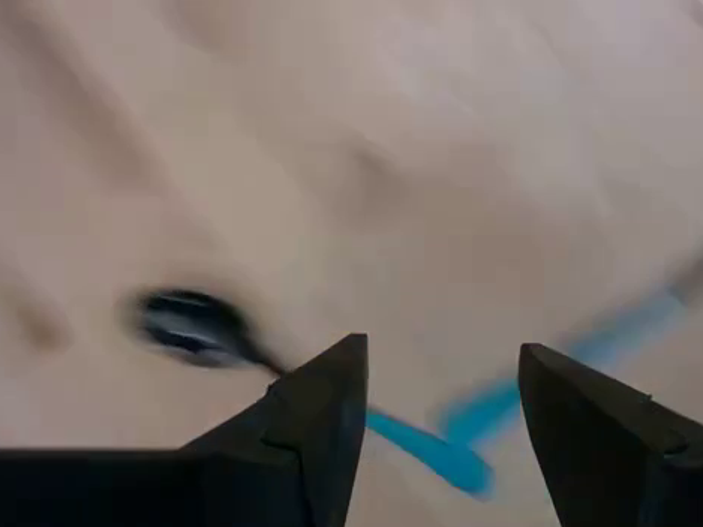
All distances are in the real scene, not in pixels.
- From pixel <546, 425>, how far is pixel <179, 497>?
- It comes to 71 millimeters.
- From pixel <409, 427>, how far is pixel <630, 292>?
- It comes to 107 millimeters.
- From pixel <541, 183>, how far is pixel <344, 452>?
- It comes to 137 millimeters.
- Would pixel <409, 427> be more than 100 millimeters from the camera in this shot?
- yes
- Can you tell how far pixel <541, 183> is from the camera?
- I'd estimate 179 millimeters.
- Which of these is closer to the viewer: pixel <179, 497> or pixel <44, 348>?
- Pixel <179, 497>, it seems.
